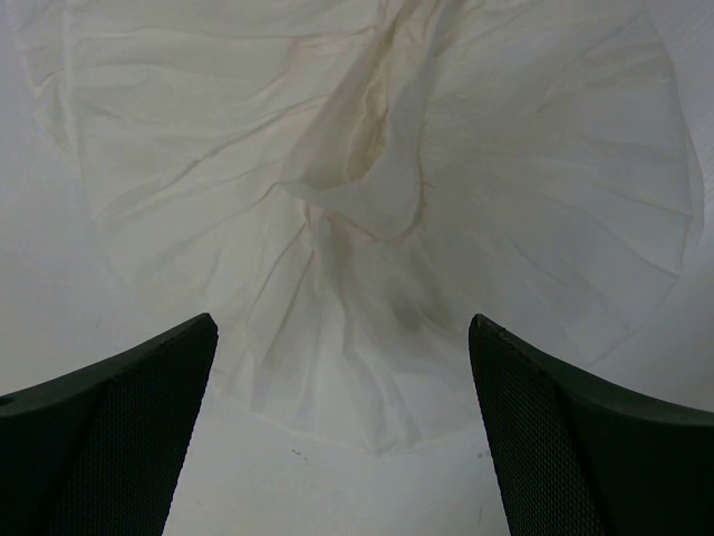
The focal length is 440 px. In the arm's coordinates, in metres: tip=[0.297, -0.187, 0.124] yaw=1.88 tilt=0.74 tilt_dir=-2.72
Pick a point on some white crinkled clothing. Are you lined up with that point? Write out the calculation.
White crinkled clothing: at (346, 178)
Going straight down, the gripper lands at: (367, 273)
Error right in the picture ~ -0.013 m
Error up in the picture ~ 0.056 m
Picture right, in the arm's axes = (cos(yaw), sin(yaw)) = (cos(1.88), sin(1.88)) = (-0.304, 0.953)
Picture up, in the arm's axes = (-sin(yaw), cos(yaw)) = (-0.953, -0.304)
Move = error right * picture right + error up * picture up = -0.013 * (-0.304, 0.953) + 0.056 * (-0.953, -0.304) = (-0.049, -0.029) m
Target = tip + move = (0.297, -0.187) + (-0.049, -0.029) = (0.248, -0.216) m
Length of the move = sqrt((-0.049)**2 + (-0.029)**2) = 0.057 m
Lined up (within 0.02 m)? 0.057 >= 0.02, so no
